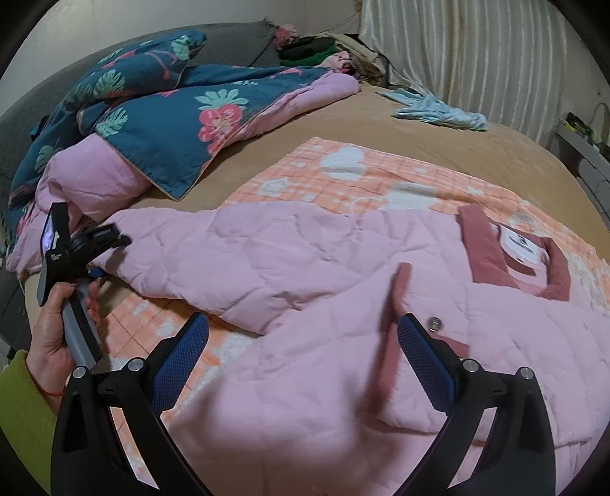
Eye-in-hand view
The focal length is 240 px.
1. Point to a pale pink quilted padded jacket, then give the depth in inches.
343,274, 9.1 inches
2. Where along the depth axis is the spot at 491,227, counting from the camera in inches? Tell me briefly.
10.0 inches, roughly.
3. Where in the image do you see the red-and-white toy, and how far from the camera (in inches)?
I can't tell, because I don't see any red-and-white toy.
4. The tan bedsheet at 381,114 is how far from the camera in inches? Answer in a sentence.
I'd estimate 29.6 inches.
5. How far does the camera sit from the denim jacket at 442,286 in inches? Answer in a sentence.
I can't see the denim jacket here.
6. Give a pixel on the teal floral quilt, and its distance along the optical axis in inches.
153,114, 15.2 inches
